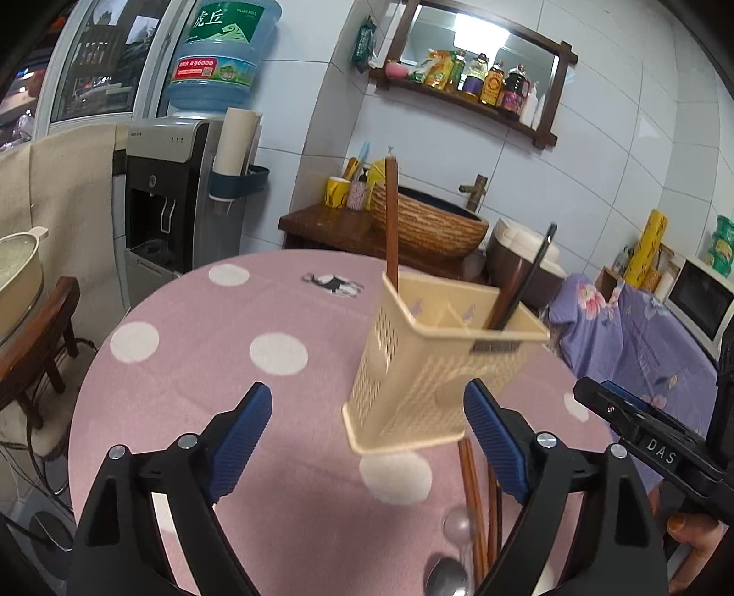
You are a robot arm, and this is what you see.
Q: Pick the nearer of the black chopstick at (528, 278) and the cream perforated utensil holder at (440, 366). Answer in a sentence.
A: Weighing the black chopstick at (528, 278) against the cream perforated utensil holder at (440, 366) for camera distance, the nearer is the cream perforated utensil holder.
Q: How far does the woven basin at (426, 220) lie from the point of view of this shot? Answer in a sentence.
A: The distance from the camera to the woven basin at (426, 220) comes out to 69.2 cm.
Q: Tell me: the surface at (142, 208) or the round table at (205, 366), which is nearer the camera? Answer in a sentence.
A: Of the round table at (205, 366) and the surface at (142, 208), the one nearer the lens is the round table at (205, 366).
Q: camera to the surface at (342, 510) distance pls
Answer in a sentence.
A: The surface at (342, 510) is at a depth of 18.4 cm.
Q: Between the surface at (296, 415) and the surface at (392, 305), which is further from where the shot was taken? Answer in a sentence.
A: From the camera's viewpoint, the farther of the surface at (392, 305) and the surface at (296, 415) is the surface at (296, 415).
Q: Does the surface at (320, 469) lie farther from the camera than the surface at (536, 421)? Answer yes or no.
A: no
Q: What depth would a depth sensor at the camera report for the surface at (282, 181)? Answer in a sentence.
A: From the viewpoint of this photo, the surface at (282, 181) is 75.3 cm away.
